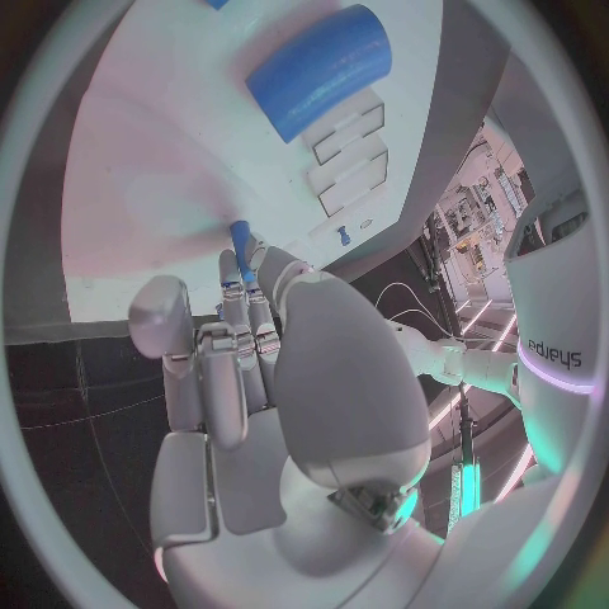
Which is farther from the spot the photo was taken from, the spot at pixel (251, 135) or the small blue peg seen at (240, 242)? the small blue peg seen at (240, 242)
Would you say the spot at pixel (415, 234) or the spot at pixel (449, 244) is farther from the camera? the spot at pixel (449, 244)
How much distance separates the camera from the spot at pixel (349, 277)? 23.6 inches
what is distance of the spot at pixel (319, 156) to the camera 4.0 inches
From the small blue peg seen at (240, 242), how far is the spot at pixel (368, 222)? 8.2 inches
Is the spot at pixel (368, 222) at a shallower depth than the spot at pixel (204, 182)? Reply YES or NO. NO
